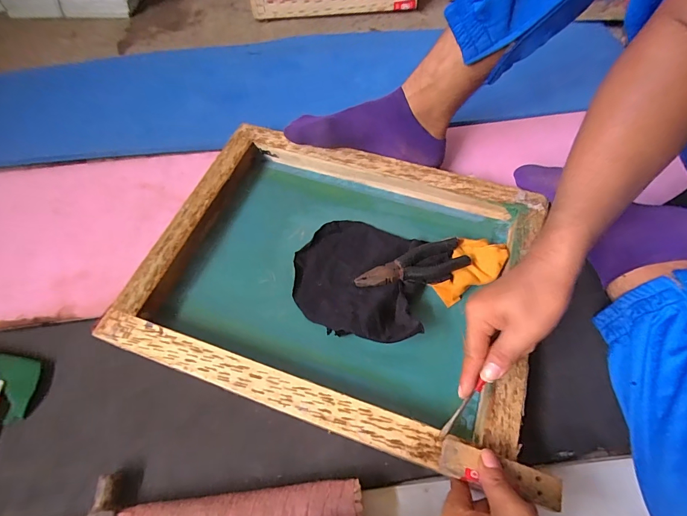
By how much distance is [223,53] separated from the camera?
69.4 cm

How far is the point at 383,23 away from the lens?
798 mm

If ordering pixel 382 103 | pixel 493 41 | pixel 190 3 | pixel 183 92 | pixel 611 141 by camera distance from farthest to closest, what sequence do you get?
pixel 190 3 → pixel 183 92 → pixel 382 103 → pixel 493 41 → pixel 611 141

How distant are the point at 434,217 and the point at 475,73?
0.19 m

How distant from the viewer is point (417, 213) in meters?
0.54

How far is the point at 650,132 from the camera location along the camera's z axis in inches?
12.10

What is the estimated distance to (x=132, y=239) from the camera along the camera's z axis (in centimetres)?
51.7

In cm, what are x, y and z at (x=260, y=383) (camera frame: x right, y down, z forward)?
(-8.9, 13.4, 38.8)

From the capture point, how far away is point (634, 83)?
31.0 centimetres

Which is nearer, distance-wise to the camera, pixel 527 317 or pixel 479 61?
pixel 527 317

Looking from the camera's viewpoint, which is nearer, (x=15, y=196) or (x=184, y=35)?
(x=15, y=196)

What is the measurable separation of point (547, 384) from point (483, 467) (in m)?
0.16

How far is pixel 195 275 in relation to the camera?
0.49 metres

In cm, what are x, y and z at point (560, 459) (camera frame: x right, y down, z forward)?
(22.8, 21.2, 38.1)

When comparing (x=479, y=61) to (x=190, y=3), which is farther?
(x=190, y=3)

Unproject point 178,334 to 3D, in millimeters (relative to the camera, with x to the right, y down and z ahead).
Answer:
(-188, 88, 414)

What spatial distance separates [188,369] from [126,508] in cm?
13.1

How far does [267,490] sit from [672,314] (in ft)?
1.49

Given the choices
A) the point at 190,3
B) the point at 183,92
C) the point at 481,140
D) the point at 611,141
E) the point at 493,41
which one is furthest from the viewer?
the point at 190,3

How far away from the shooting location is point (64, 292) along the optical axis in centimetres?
47.2

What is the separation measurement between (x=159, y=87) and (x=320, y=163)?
1.193 ft

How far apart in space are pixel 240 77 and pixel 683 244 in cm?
73.2

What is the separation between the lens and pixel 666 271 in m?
0.41
